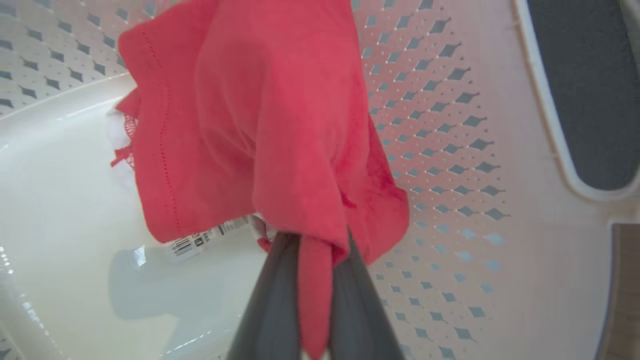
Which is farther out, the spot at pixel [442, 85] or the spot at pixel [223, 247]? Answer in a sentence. Between the spot at pixel [442, 85] and the spot at pixel [223, 247], the object deeper in the scene is the spot at pixel [223, 247].
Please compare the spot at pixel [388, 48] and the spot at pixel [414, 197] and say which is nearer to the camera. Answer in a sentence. Of the spot at pixel [388, 48] and the spot at pixel [414, 197], the one in front from the camera's view is the spot at pixel [388, 48].
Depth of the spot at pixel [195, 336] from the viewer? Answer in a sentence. The photo places the spot at pixel [195, 336] at a depth of 170 mm.
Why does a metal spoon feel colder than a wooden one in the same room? Metal conducts heat away from your hand faster than wood does.
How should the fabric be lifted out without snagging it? Grip it firmly and lift slowly.
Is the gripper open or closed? Closed, pinching the fabric.
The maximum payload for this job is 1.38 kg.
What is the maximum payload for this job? The maximum payload is 1.38 kg.
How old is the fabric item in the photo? Can't tell from the photo.
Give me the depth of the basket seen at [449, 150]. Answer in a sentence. In camera coordinates, the basket seen at [449, 150] has a depth of 131 mm.
